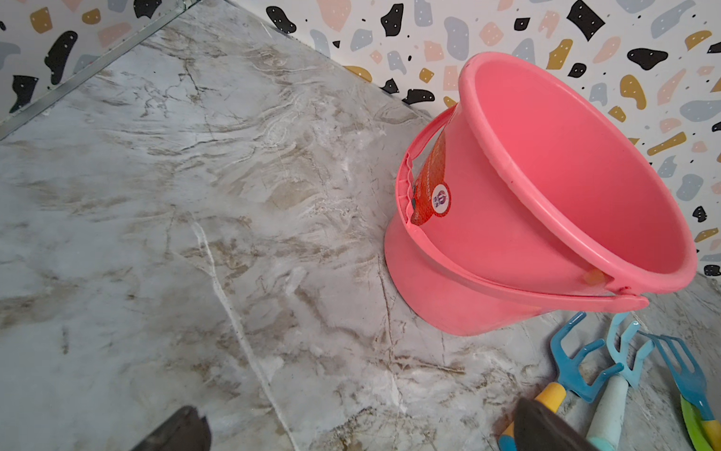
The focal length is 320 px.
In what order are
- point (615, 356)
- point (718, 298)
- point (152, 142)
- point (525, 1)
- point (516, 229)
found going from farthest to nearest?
1. point (718, 298)
2. point (525, 1)
3. point (615, 356)
4. point (152, 142)
5. point (516, 229)

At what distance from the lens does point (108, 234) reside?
24.5 centimetres

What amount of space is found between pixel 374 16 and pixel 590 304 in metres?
0.47

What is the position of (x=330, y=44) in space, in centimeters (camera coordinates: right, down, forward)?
(-4.8, -27.1, 52.3)

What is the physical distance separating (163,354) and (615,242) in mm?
377

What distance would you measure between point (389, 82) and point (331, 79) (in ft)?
0.38

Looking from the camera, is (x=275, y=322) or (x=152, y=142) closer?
(x=275, y=322)

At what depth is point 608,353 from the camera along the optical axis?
40.4 centimetres

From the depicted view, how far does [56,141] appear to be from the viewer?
0.27 meters

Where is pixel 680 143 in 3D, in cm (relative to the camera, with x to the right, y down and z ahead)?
(51.8, -12.4, 51.7)

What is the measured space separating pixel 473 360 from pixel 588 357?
7.29 inches

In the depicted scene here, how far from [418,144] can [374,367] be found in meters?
0.20

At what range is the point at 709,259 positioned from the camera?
26.02 inches

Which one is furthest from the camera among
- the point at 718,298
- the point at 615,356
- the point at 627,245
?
the point at 718,298

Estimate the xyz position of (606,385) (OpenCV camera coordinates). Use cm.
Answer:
(28.9, 17.6, 36.5)

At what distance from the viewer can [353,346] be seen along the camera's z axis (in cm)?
27.4

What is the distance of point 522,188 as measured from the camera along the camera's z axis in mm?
173

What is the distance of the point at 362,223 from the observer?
0.35 metres

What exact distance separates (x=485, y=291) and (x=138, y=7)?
52.6 cm

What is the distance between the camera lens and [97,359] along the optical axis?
0.20 metres

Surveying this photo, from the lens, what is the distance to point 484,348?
32.9cm

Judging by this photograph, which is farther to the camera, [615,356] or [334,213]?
[615,356]

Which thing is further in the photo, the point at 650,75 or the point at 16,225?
the point at 650,75
